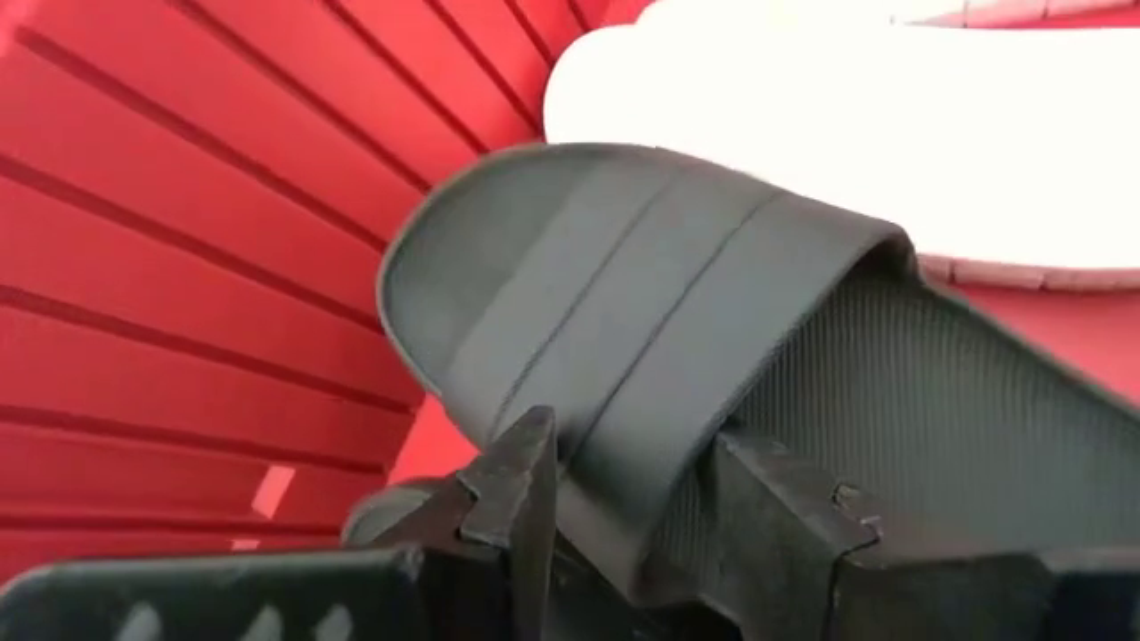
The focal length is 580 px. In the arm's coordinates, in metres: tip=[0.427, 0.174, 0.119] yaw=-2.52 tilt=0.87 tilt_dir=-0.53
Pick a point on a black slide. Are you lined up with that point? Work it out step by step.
Black slide: pixel (659, 305)
Going straight down, the gripper lands at: (627, 426)
Gap right in the picture ≈ 0.009 m
Gap up in the picture ≈ 0.022 m
Picture right, in the arm's axes = (cos(yaw), sin(yaw)) = (cos(-2.52), sin(-2.52)) = (-0.813, -0.582)
Picture up, in the arm's axes = (-sin(yaw), cos(yaw)) = (0.582, -0.813)
Move = gap right * picture right + gap up * picture up = 0.009 * (-0.813, -0.582) + 0.022 * (0.582, -0.813) = (0.005, -0.023) m
Goal = tip + move = (0.427, 0.174) + (0.005, -0.023) = (0.432, 0.151) m
Distance to move = sqrt(0.005^2 + (-0.023)^2) = 0.024 m
Lined up (within 0.02 m)? 0.024 >= 0.02, so no
